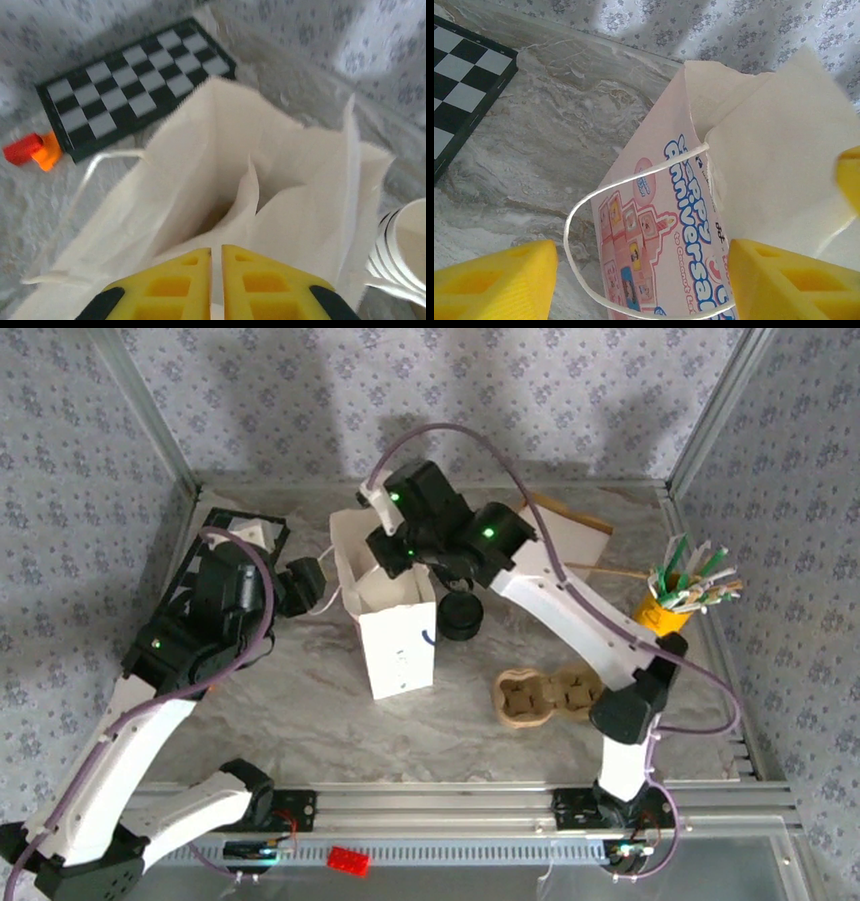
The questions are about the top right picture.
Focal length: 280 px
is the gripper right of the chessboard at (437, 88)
yes
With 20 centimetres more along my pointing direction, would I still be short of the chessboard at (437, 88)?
yes
